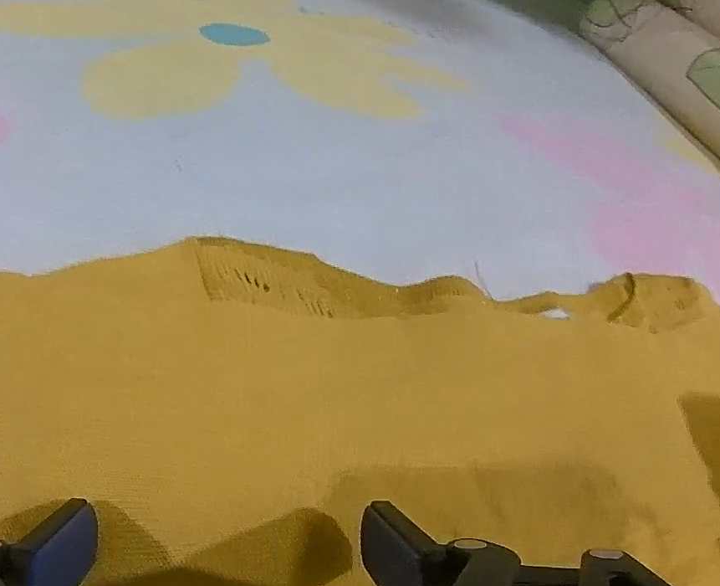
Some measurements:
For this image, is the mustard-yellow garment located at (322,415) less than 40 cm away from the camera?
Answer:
yes
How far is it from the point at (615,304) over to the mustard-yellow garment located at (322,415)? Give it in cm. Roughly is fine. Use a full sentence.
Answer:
The actual distance between the point at (615,304) and the mustard-yellow garment located at (322,415) is close to 19 cm.
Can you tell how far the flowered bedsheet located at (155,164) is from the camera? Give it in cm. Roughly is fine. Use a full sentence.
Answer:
The flowered bedsheet located at (155,164) lies at roughly 27 cm from the camera.
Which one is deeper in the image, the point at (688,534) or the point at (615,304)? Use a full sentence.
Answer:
For the point at (615,304) versus the point at (688,534), the deeper object is the point at (615,304).
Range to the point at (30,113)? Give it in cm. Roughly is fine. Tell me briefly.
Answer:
The camera depth at the point at (30,113) is 27 cm.
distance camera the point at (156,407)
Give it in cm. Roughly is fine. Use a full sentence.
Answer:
Along the camera's viewing axis, the point at (156,407) is 17 cm out.
